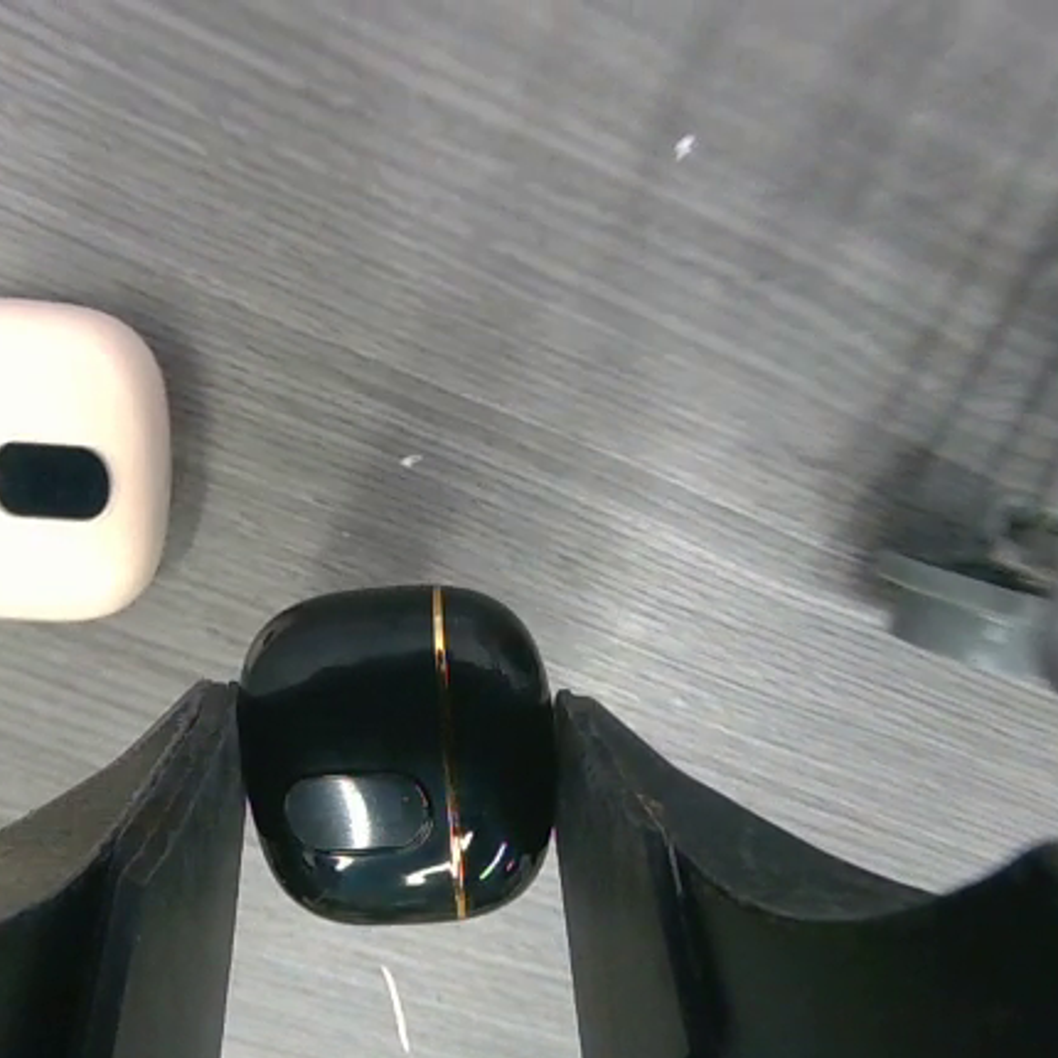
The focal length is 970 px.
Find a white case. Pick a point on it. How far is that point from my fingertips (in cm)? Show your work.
Where the fingertips would meet: at (401, 715), depth ≈ 14.9 cm
White case: at (30, 458), depth ≈ 15.0 cm
Forward = object depth - fingertip depth = 15.0 - 14.9 = 0.1 cm
Right of the fingertips ≈ -5.8 cm
Down from the fingertips ≈ -4.0 cm
Straight-line distance = √(forward² + right² + down²) = √(0.1² + (-5.8)² + (-4.0)²) = 7.0 cm
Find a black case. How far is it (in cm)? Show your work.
Pixel: (399, 798)
Edges: (384, 588), (410, 919)
Apparent size = √((410 - 384)² + (919 - 588)²) = 332 px
Actual size ≈ 4.8 cm
Depth = focal length · actual size / apparent size = 970 · 4.8 / 332 = 14.0 cm
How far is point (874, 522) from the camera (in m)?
0.191
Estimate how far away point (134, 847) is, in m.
0.087
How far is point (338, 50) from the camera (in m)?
0.157
